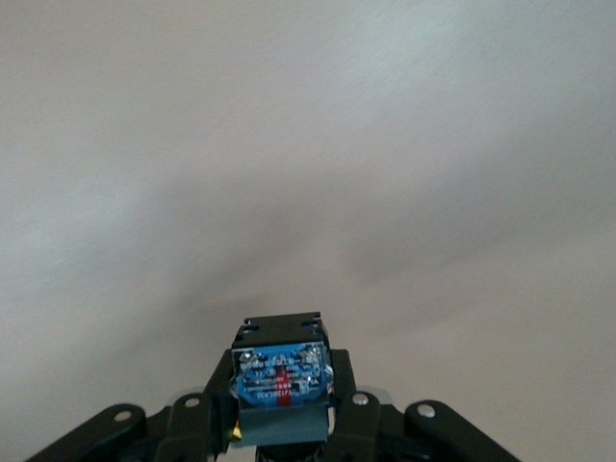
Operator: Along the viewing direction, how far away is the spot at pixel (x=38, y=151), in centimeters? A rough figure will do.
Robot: ~23 centimeters
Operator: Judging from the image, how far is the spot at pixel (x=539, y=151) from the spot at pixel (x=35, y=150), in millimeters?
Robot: ~311 millimeters
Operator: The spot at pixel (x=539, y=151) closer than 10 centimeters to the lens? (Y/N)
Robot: N
